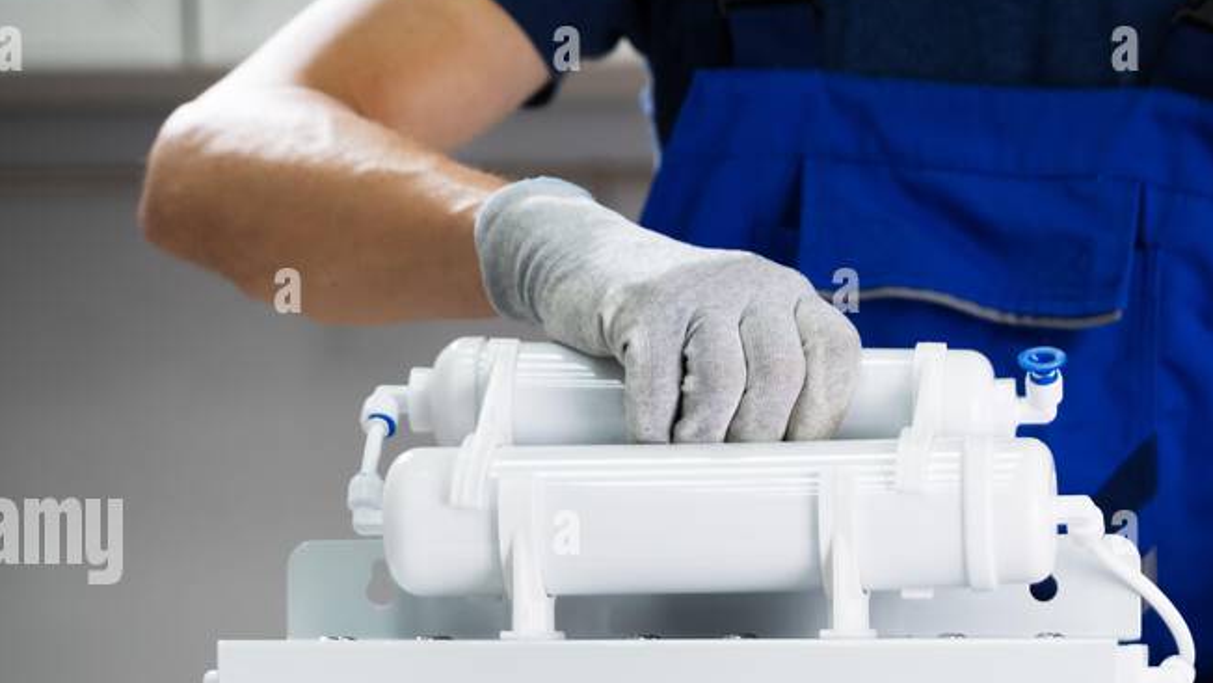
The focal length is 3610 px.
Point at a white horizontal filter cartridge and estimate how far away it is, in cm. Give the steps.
Location: (724, 514)
Endpoints: (386, 520), (1057, 510)
Apparent size = sqrt((1057 - 386)**2 + (520 - 510)**2) = 671 px
Actual size ~ 27.2 cm
Depth = focal length * actual size / apparent size = 3610 * 27.2 / 671 = 146.3 cm
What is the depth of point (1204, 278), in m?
2.013
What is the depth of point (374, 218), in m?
2.000
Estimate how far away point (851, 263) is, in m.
1.996
